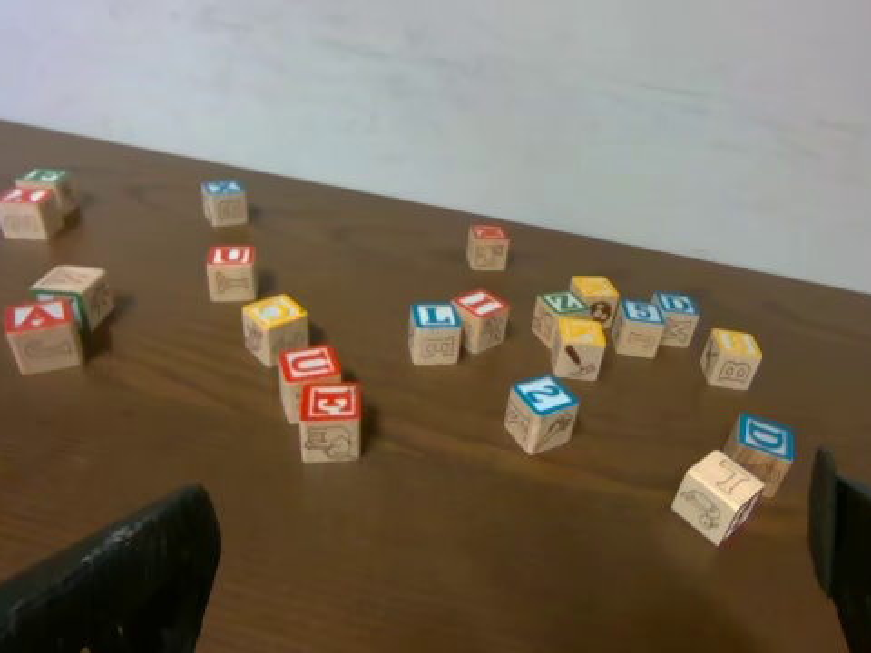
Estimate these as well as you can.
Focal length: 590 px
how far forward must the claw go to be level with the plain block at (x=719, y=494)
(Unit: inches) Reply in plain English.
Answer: The axial distance from the jaws to the plain block at (x=719, y=494) is 6.4 in.
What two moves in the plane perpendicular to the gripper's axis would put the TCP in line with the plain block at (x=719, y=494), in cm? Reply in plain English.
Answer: The in-plane displacement from the gripper axis to the plain block at (x=719, y=494) amounts to 10.5 cm right and 13.0 cm down.
